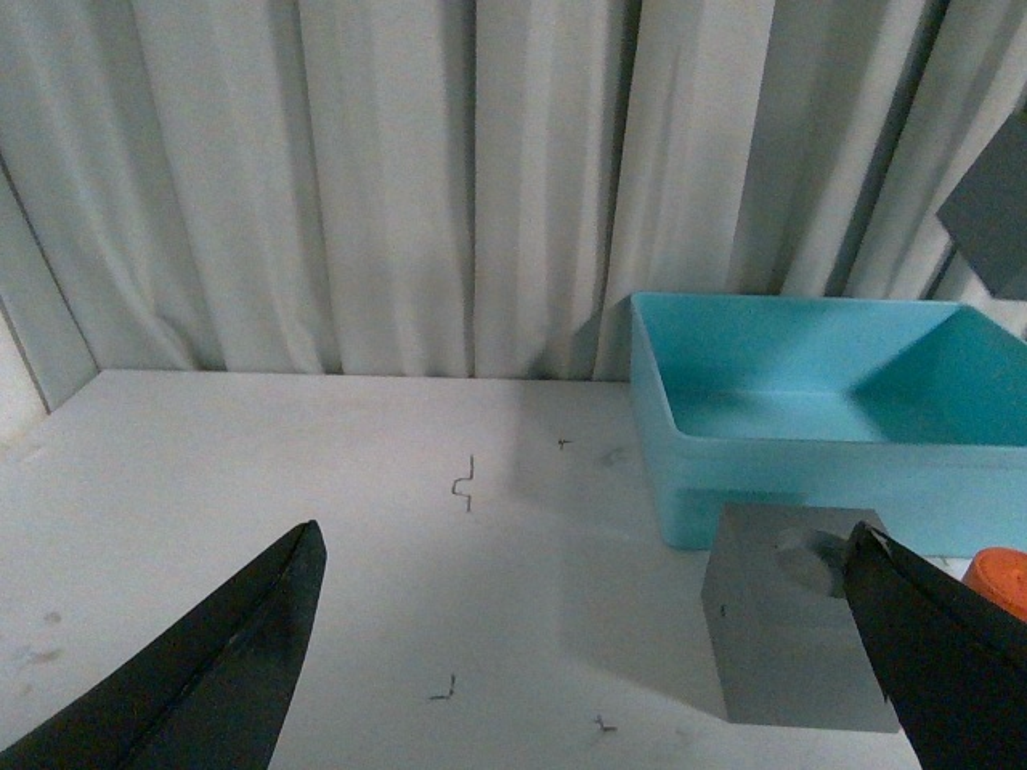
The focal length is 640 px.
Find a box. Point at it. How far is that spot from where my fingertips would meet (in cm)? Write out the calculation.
Where the fingertips would meet: at (569, 529), depth ≈ 10.2 cm
Box: at (793, 664), depth ≈ 31.7 cm
Forward = object depth − fingertip depth = 31.7 − 10.2 = 21.5 cm
Right of the fingertips ≈ 13.1 cm
Down from the fingertips ≈ 11.4 cm
Total distance = √(forward² + right² + down²) = √(21.5² + 13.1² + 11.4²) = 27.6 cm
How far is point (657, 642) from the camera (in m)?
0.396
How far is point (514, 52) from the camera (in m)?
0.479
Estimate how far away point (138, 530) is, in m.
0.478
